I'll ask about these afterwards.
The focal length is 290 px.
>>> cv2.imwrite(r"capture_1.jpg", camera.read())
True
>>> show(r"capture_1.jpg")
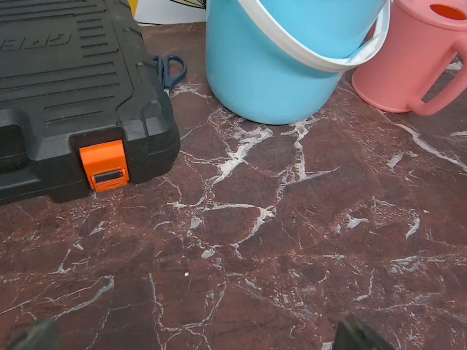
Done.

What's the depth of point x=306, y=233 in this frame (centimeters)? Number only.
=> 30.0
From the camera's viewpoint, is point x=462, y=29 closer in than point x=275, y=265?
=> No.
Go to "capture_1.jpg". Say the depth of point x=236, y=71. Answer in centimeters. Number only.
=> 31.8
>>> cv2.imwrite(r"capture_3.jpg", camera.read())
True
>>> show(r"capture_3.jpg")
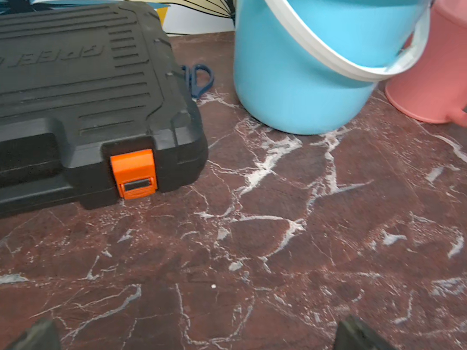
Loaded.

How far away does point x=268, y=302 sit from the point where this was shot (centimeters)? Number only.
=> 25.2
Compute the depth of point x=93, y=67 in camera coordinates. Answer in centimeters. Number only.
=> 28.9
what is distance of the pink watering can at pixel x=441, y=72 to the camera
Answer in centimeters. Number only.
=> 37.6
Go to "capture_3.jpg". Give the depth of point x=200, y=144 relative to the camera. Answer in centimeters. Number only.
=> 26.3
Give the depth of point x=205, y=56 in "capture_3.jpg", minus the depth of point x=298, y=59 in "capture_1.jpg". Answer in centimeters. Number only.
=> 20.2
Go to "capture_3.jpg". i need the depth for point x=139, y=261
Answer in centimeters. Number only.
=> 25.5
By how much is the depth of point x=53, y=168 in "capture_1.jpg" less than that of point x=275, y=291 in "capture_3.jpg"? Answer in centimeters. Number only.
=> 3.8
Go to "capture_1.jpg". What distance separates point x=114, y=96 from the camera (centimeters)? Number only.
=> 25.2
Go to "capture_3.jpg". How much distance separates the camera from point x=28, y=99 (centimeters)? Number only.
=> 24.8
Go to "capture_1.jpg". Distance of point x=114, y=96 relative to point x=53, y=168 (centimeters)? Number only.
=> 8.1
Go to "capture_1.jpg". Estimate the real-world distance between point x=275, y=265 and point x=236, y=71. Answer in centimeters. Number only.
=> 19.2
